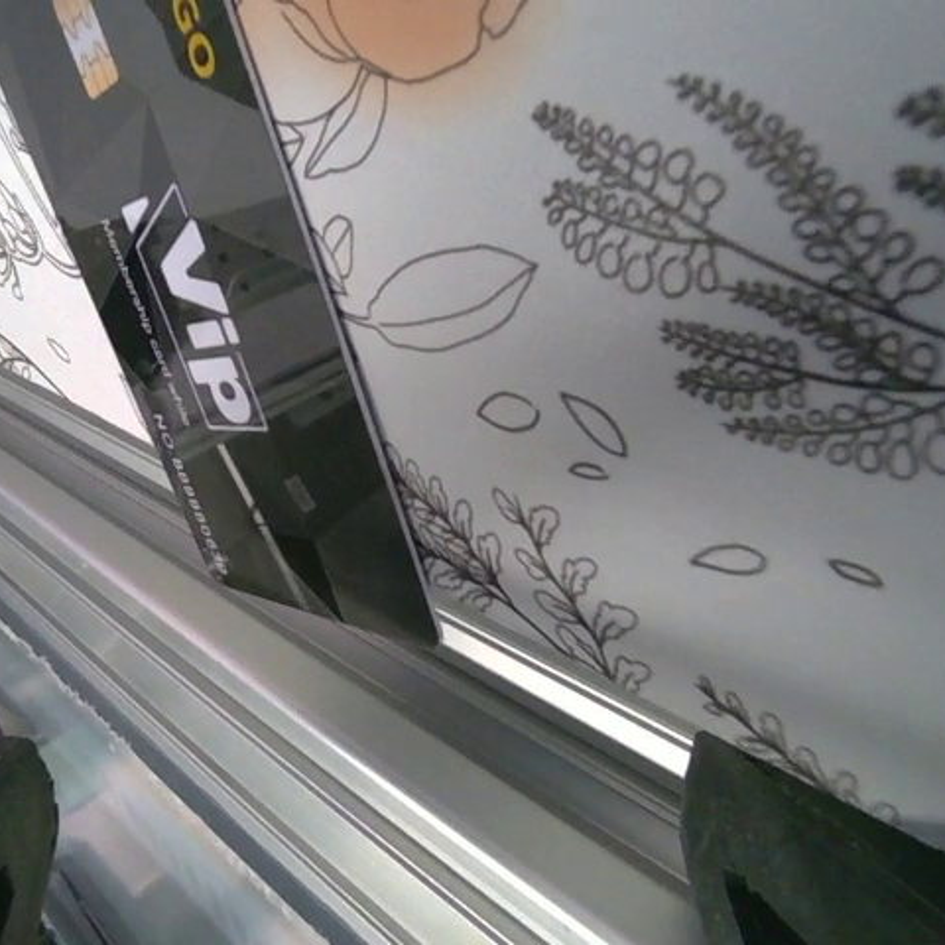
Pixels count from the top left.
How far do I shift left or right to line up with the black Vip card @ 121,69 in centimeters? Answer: 2.9 centimeters to the left
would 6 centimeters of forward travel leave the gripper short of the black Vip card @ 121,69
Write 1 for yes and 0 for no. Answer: 0
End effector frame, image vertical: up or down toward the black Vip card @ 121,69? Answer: Up
